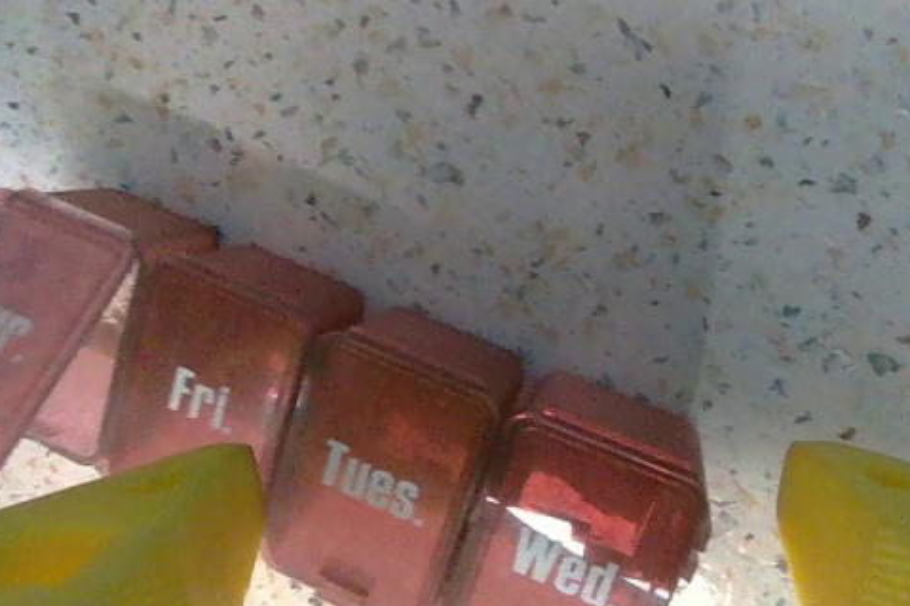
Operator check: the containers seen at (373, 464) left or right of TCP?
Easy: left.
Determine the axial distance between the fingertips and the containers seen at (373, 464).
Around 7mm to go.
